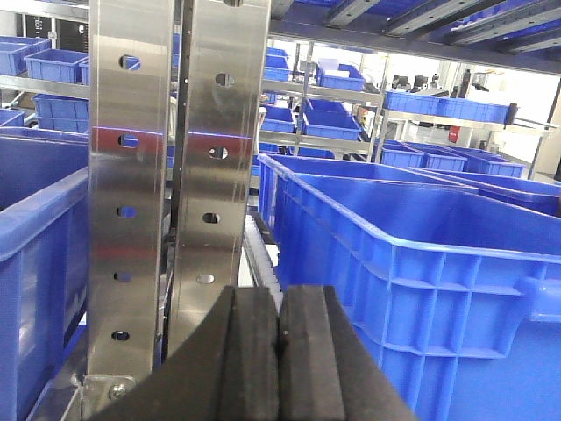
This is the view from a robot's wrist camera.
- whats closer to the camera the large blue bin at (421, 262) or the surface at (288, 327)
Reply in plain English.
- The surface at (288, 327), it seems.
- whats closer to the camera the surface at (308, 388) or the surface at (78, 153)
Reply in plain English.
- The surface at (308, 388), it seems.
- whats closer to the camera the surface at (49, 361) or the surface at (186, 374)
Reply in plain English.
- The surface at (186, 374), it seems.
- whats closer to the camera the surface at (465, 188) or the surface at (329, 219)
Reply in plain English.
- The surface at (329, 219), it seems.
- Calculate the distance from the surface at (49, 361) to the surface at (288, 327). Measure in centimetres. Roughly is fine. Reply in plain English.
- It's about 31 cm.
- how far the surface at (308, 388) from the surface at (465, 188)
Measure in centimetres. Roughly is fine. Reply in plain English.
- I'd say 72 cm.
